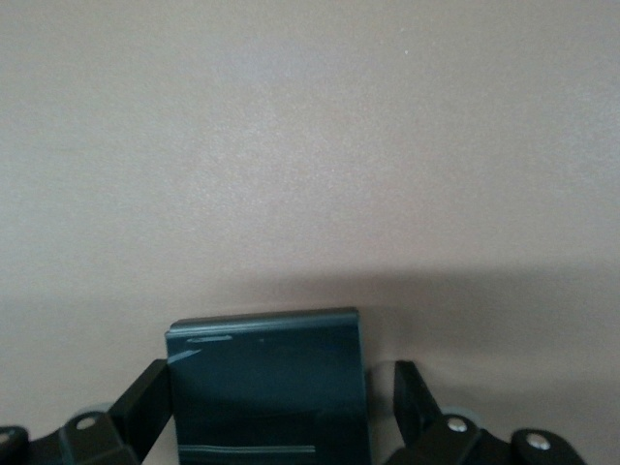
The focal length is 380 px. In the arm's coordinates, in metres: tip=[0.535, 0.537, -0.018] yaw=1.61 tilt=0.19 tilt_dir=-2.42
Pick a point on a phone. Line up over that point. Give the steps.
Phone: at (269, 386)
Where the gripper would land: (287, 370)
Offset right in the image ≈ -0.001 m
Offset up in the image ≈ 0.005 m, after correcting for the viewing angle (in raw pixels, the point is below the landing spot)
Image right, in the arm's axes = (cos(yaw), sin(yaw)) = (cos(1.61), sin(1.61)) = (-0.039, 0.999)
Image up, in the arm's axes = (-sin(yaw), cos(yaw)) = (-0.999, -0.039)
Move = offset right * image right + offset up * image up = -0.001 * (-0.039, 0.999) + 0.005 * (-0.999, -0.039) = (-0.005, -0.001) m
Target = tip + move = (0.535, 0.537) + (-0.005, -0.001) = (0.530, 0.536) m
Distance to move = sqrt((-0.005)^2 + (-0.001)^2) = 0.005 m
Lined up before the move (within 0.02 m)? 0.005 < 0.02, so yes
